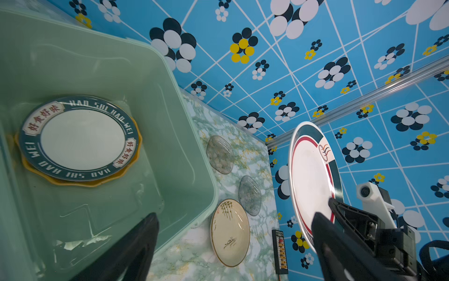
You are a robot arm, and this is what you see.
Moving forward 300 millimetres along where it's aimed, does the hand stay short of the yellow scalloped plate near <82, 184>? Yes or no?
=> no
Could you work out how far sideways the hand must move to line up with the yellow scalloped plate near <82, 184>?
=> 294 millimetres left
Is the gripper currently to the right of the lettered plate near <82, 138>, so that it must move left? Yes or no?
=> yes
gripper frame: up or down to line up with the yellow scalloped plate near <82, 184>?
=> down
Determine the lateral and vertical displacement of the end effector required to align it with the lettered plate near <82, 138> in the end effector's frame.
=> 323 millimetres left, then 76 millimetres down
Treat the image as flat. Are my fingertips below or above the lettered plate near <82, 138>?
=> below
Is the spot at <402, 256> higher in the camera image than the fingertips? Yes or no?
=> no
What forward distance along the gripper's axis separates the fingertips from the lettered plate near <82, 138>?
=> 235 millimetres
